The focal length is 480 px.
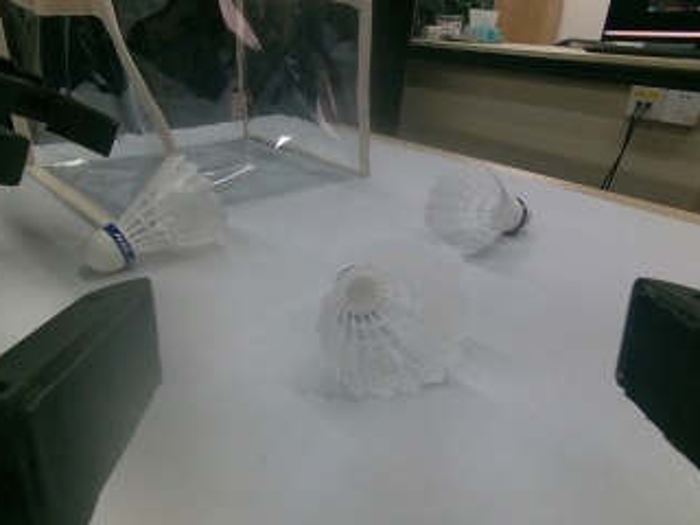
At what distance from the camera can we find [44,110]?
0.28 m

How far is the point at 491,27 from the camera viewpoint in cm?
179.9

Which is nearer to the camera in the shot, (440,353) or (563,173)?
(440,353)

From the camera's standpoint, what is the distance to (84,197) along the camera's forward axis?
1.185 ft

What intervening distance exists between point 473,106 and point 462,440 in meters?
1.61

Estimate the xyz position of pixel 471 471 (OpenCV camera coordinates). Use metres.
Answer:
(0.043, 0.073, 0.167)

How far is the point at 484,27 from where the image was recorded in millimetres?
1792

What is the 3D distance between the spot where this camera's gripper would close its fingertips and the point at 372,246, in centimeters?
21.6

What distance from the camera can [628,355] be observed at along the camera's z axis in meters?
0.08

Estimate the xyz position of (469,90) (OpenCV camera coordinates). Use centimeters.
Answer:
(40.5, -58.4, 161.5)

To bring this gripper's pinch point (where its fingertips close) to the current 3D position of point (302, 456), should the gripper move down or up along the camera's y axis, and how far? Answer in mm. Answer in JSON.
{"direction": "down", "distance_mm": 63}

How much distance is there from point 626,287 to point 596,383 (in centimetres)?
10.6

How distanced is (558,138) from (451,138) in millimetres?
373

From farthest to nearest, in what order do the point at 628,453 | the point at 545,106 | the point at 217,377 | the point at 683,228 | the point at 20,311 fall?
the point at 545,106, the point at 683,228, the point at 20,311, the point at 217,377, the point at 628,453

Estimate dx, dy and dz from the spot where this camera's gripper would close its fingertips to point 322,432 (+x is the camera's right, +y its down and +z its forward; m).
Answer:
(-0.018, 0.058, 0.067)

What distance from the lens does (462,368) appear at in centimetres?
21.6

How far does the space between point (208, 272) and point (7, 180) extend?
0.11 m

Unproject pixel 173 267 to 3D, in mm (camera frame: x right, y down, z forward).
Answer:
(-108, 3, 289)

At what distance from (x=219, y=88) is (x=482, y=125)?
1432mm

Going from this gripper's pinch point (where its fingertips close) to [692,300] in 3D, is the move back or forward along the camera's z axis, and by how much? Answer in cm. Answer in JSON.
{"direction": "back", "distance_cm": 3.7}

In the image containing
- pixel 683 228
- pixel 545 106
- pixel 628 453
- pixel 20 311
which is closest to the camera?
pixel 628 453

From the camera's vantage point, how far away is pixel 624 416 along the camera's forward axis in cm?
19.3

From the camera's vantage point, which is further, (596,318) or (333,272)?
(333,272)

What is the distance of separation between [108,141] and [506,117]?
148.9 cm

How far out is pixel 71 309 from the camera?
0.251ft

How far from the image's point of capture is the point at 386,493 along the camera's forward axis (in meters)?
0.16

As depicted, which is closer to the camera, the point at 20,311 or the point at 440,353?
the point at 440,353
